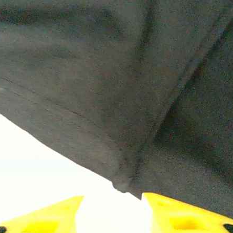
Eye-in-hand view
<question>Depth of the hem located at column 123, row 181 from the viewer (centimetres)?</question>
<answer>~13.0 centimetres</answer>
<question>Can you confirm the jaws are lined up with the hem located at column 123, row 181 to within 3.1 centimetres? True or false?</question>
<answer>true</answer>
